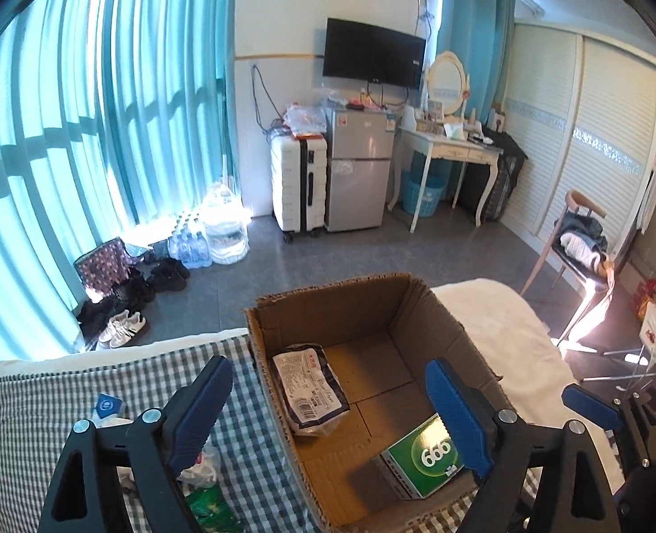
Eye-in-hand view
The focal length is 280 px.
Camera distance of the surface at column 218, row 369? Round it. Tell me briefly.
Answer:
Maybe 10 cm.
How far off is the surface at column 453, row 63 from whoever took this picture? Round it. Answer in a sentence.
Answer:
That's 148 cm.
Is the surface at column 116, row 414 or is the surface at column 146, row 212 the farther one from the camera? Tell me briefly.
Answer:
Looks like the surface at column 146, row 212.
